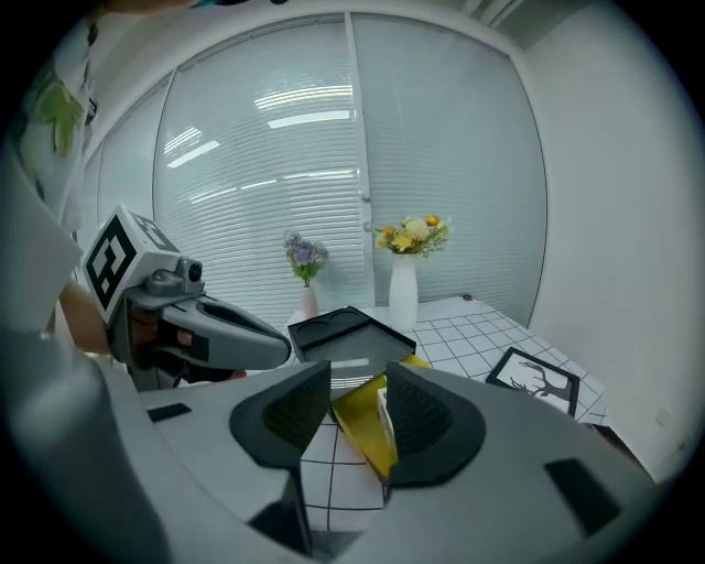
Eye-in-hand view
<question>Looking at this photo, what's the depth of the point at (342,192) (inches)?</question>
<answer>about 23 inches</answer>
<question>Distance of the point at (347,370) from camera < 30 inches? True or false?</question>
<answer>true</answer>
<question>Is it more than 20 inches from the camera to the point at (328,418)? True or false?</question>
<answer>false</answer>
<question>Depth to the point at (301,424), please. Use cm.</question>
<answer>about 7 centimeters</answer>
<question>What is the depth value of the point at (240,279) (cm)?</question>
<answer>about 66 centimeters</answer>
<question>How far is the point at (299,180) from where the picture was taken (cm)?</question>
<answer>about 56 centimeters</answer>
